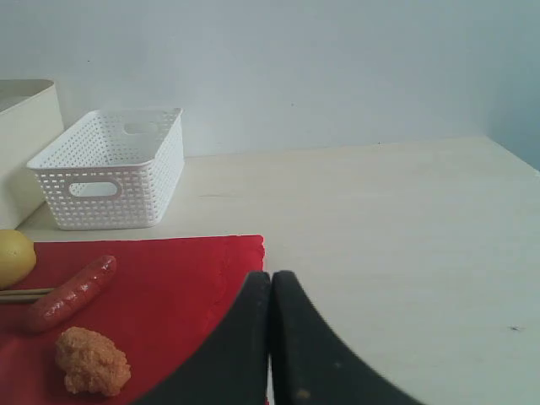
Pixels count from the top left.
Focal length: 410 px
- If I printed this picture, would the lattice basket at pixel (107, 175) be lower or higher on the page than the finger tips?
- higher
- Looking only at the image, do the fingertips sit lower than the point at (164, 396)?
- no
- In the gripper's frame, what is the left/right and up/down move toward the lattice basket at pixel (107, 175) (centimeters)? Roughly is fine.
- left 18 centimeters, down 8 centimeters
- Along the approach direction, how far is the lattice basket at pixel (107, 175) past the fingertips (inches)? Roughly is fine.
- 14 inches
